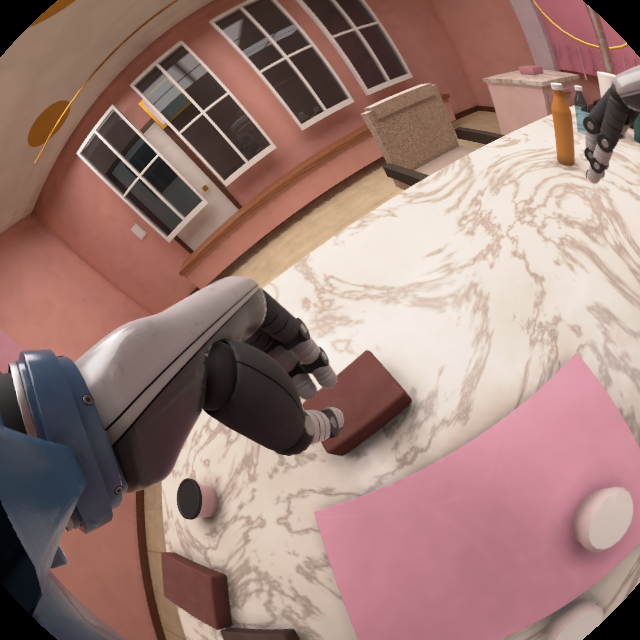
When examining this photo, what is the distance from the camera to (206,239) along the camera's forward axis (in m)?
2.833

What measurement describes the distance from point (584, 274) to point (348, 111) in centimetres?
324.1

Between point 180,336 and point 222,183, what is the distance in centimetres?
320.4

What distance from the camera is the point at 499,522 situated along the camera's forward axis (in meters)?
0.165

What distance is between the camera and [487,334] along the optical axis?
323 mm

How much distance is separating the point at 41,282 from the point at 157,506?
114.68 inches

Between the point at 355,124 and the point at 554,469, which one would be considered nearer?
the point at 554,469

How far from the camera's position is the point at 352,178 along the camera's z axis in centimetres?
281.9

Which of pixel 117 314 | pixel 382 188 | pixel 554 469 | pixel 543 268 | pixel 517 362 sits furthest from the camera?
pixel 117 314

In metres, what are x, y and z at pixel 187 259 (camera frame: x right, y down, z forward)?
(-1.720, -0.785, 2.861)

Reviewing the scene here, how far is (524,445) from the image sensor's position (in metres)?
0.201

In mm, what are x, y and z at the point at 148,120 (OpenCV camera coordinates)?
(-1972, -2294, 1716)

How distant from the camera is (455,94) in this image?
221.9 cm

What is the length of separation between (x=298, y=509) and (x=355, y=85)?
12.014ft

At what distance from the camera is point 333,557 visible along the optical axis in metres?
0.235

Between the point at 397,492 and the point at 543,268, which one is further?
the point at 543,268

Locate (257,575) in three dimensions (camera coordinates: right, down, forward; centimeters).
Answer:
(-11.2, 45.6, 26.6)

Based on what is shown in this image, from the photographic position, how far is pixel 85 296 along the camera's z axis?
2299 millimetres

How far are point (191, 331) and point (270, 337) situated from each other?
136 millimetres

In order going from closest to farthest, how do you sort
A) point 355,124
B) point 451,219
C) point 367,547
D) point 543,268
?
point 367,547, point 543,268, point 451,219, point 355,124

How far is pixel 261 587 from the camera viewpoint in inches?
9.73

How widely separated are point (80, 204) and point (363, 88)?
12.675ft
